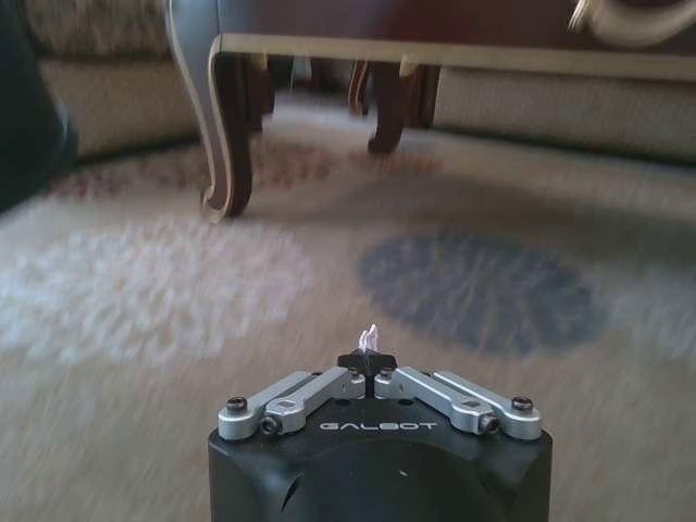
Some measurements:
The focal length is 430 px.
[request] Verify: the spot at column 309, row 46 has smaller depth from the camera than the spot at column 657, row 71. True or false?
[reply] false
[request] what is distance between the spot at column 657, row 71 and the spot at column 309, row 46
Answer in centimetres. No need to be exact. Just the number.
[reply] 43
